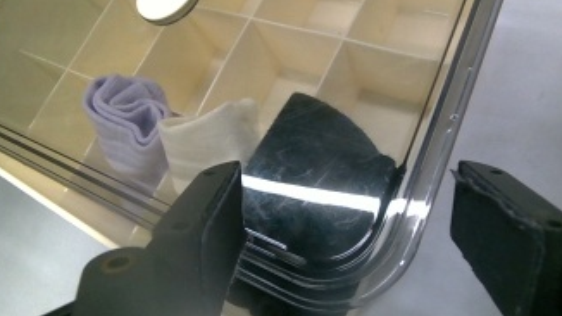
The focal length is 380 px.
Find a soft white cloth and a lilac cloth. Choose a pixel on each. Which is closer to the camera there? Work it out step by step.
Soft white cloth: at (207, 140), depth ≈ 15.6 cm
Lilac cloth: at (126, 107), depth ≈ 17.6 cm
Compare the depths: 15.6 < 17.6
Closer: soft white cloth
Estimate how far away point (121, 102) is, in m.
0.18
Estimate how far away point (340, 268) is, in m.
0.12
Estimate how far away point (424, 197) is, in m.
0.12
